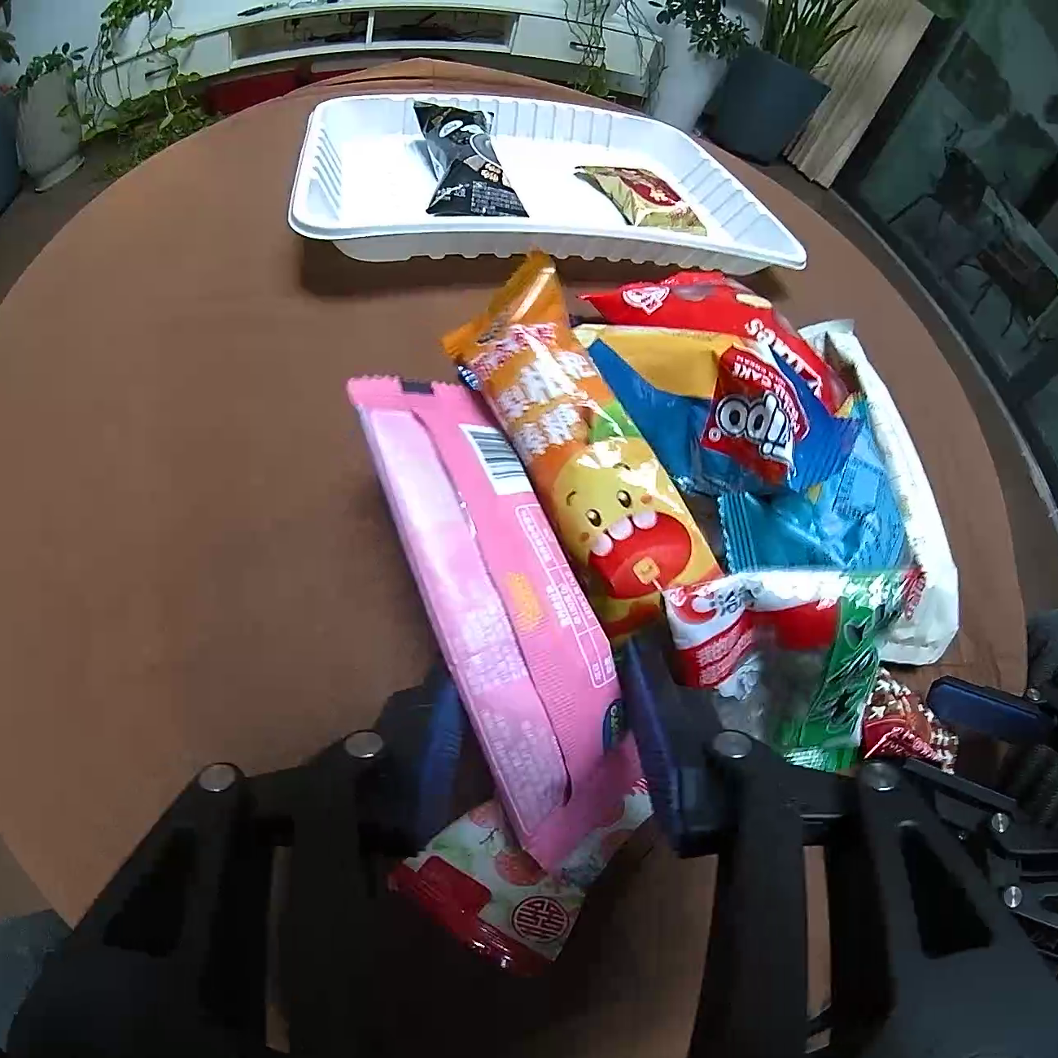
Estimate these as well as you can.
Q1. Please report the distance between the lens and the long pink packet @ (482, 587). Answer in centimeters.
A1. 10.7 centimeters

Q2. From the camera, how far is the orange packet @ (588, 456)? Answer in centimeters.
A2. 12.3 centimeters

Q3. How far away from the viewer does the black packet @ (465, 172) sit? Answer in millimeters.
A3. 204 millimeters

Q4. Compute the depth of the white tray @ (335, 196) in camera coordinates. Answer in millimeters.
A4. 207 millimeters

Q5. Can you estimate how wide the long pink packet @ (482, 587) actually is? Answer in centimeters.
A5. 3.5 centimeters

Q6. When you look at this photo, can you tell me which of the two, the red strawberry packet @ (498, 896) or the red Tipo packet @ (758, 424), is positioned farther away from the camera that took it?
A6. The red Tipo packet

